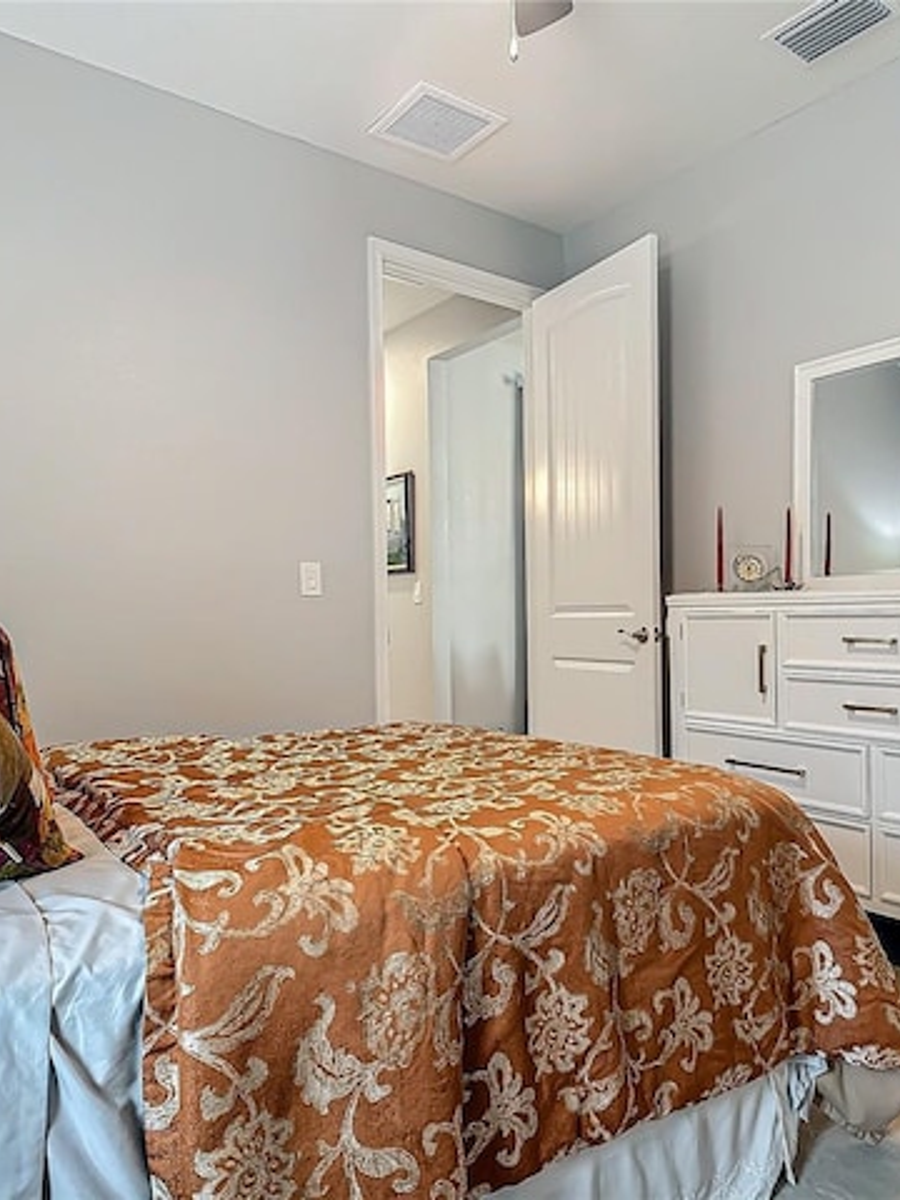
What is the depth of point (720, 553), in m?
3.09
